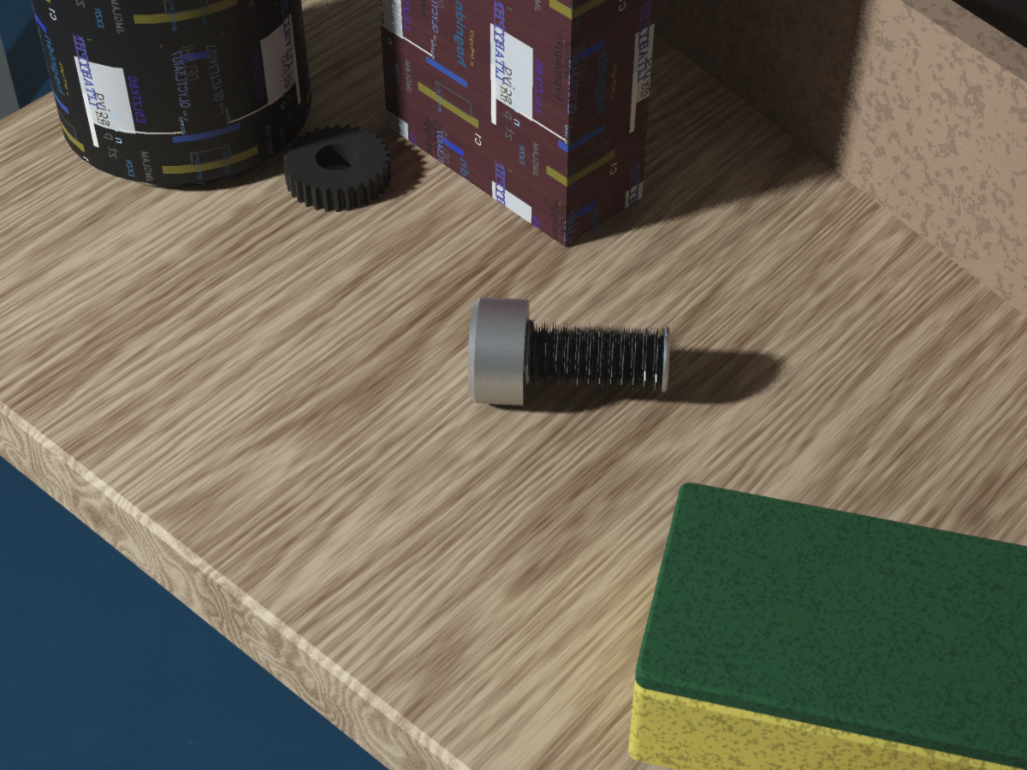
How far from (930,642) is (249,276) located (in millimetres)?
250

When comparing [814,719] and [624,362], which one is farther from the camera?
[624,362]

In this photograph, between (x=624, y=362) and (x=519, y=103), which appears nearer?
(x=624, y=362)

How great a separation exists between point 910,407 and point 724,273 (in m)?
0.077

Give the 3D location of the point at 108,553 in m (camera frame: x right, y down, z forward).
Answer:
(-0.390, 0.162, 1.619)

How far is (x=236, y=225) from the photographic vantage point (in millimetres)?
553

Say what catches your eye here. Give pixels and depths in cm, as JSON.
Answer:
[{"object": "gear", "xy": [341, 183], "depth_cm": 55.4}]

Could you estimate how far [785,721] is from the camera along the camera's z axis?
1.262 ft

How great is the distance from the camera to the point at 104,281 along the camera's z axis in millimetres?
535

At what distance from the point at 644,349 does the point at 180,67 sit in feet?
0.570

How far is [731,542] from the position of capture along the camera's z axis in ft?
1.351

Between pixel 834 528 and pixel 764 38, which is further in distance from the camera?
pixel 764 38

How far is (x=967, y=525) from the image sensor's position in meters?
0.465

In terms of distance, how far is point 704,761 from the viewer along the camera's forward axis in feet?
1.322

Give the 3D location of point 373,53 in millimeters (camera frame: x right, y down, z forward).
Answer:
(-52, -122, 622)

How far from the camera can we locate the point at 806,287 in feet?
1.746

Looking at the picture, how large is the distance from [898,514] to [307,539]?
163 mm

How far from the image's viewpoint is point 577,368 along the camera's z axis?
484 millimetres
